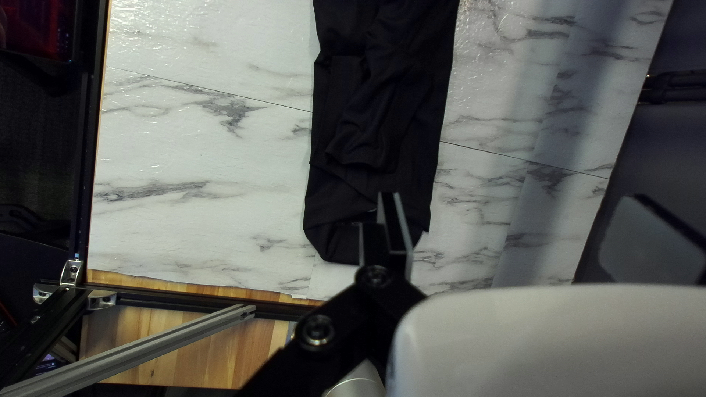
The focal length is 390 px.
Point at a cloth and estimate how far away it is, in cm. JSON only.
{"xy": [386, 38], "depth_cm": 48.8}
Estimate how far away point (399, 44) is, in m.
0.502
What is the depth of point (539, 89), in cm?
58.8
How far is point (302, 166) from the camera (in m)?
0.549
